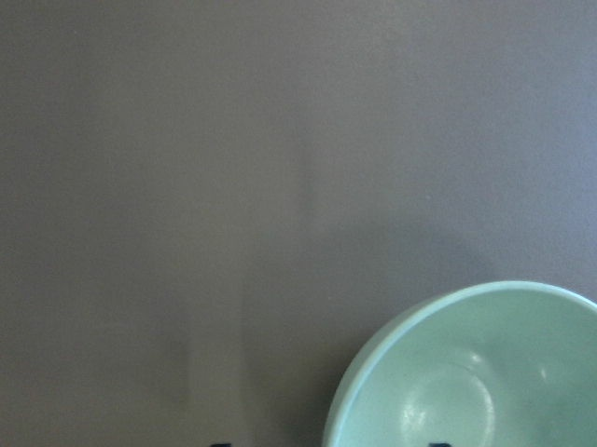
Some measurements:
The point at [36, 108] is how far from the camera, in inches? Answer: Roughly 7.1 in from the viewpoint.
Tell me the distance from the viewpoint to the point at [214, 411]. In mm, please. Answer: Around 184 mm.
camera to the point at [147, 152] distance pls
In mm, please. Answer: The depth is 187 mm.
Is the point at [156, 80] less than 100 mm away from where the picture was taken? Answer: no
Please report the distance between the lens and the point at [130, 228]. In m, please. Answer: 0.184 m, roughly.
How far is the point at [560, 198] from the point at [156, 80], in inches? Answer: Best guess: 7.9 in.
